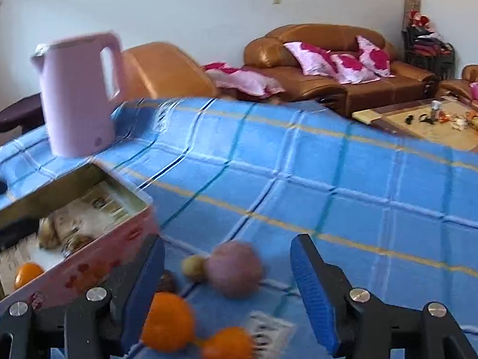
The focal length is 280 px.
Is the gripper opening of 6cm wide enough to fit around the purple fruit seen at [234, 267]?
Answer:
yep
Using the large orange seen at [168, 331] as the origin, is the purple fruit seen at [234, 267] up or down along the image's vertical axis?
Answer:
up
